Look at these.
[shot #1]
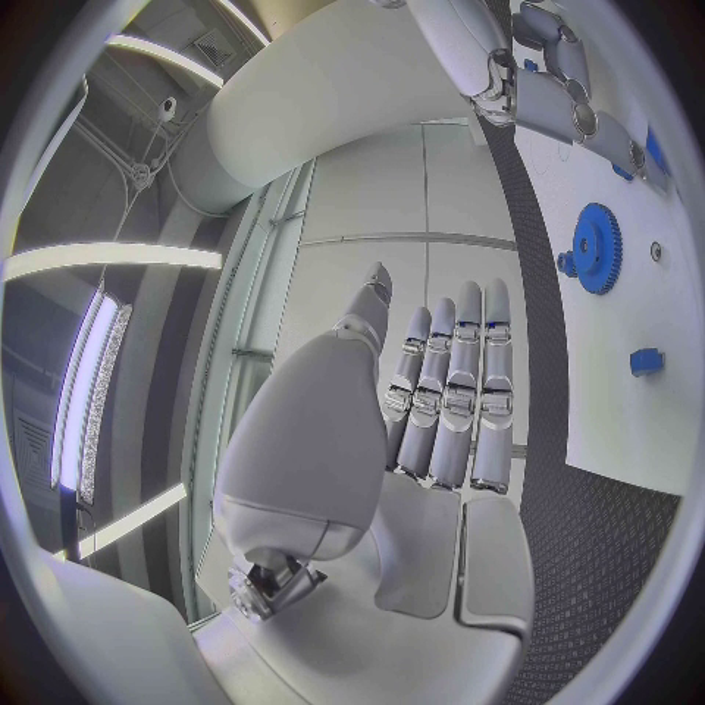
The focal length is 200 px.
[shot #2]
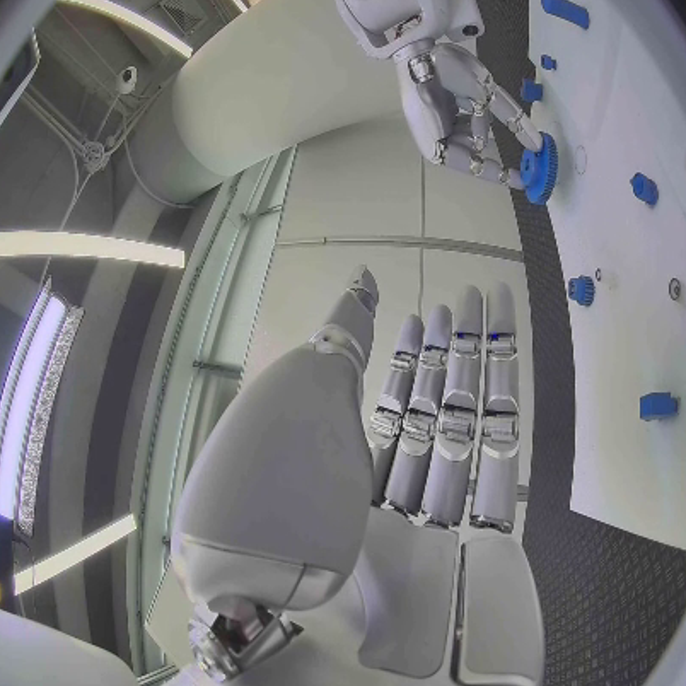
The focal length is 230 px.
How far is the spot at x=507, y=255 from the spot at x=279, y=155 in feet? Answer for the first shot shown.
5.5
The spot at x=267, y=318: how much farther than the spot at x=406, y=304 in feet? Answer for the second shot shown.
0.9
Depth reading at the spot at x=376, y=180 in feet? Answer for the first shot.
4.0
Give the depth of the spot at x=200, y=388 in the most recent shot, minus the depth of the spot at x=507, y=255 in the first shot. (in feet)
2.0
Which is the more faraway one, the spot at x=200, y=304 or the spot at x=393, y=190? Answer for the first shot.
spot at x=200, y=304
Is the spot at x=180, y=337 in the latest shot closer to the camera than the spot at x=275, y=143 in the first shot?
No.
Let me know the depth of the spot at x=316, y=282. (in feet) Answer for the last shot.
4.1
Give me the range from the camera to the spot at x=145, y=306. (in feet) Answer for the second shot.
4.4
